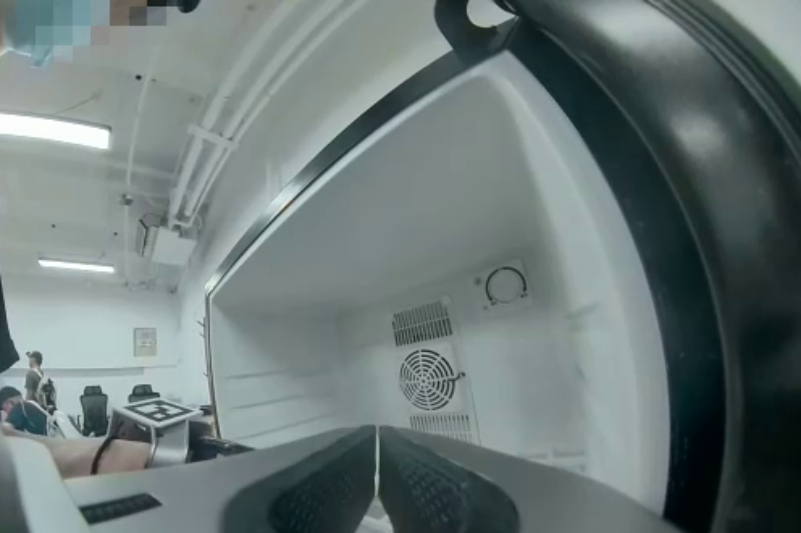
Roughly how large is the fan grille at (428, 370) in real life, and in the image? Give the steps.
Physical span ≈ 8.2 cm
Opposite edges: (428, 349), (428, 411)
Span in pixels = 411 - 349 = 62 px
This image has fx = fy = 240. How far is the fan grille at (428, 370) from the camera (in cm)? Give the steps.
Depth = focal length × physical span / span in pixels = 240 × 8.2 / 62 = 31.7 cm
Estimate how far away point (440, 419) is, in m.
0.294
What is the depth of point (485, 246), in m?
0.240
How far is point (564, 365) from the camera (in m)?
0.212
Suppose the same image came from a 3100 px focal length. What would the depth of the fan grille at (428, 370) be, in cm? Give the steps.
Depth = focal length × physical span / span in pixels = 3100 × 8.2 / 62 = 410.0 cm
